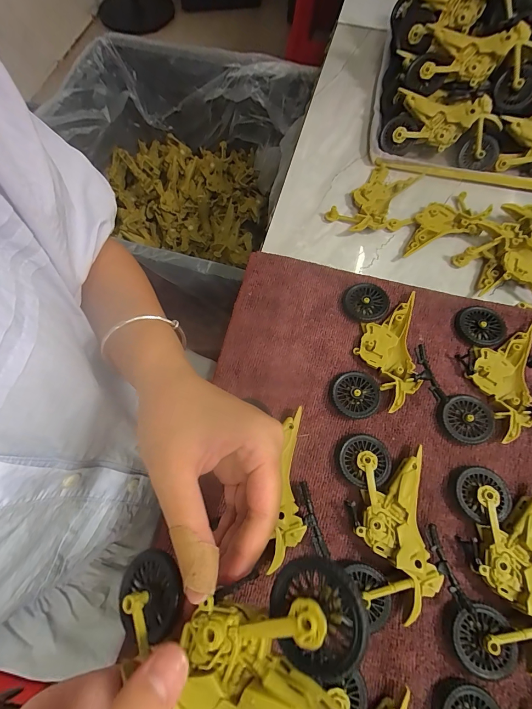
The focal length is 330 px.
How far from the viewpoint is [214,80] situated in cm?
58.7

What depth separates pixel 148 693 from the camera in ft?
0.38

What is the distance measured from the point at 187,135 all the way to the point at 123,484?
2.412 feet

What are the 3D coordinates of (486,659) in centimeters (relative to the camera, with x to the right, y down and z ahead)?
(13.0, 18.0, 19.2)

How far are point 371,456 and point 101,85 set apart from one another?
0.74m

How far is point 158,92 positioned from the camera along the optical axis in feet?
2.13

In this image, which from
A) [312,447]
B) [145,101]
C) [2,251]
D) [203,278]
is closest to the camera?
[2,251]

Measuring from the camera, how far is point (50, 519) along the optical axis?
22.9 centimetres

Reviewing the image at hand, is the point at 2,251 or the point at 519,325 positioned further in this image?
the point at 519,325

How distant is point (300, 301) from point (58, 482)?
22.9 centimetres

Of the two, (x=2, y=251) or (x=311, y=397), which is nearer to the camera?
(x=2, y=251)

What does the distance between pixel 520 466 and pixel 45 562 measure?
0.35 m

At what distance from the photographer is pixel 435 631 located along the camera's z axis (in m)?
0.21

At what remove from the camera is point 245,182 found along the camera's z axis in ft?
2.31

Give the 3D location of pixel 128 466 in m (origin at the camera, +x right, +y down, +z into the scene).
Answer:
(-0.125, 0.102, 0.295)

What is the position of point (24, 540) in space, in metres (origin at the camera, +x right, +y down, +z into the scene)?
(-0.155, 0.120, 0.209)

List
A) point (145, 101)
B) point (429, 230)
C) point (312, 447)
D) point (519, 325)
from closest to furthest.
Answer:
1. point (312, 447)
2. point (519, 325)
3. point (429, 230)
4. point (145, 101)

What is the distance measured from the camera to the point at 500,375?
260mm

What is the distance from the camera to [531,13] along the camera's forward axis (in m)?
0.29

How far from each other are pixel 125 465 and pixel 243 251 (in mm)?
492

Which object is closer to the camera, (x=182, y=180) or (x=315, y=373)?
(x=315, y=373)

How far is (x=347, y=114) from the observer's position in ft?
1.25

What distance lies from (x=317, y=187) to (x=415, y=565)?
338 mm
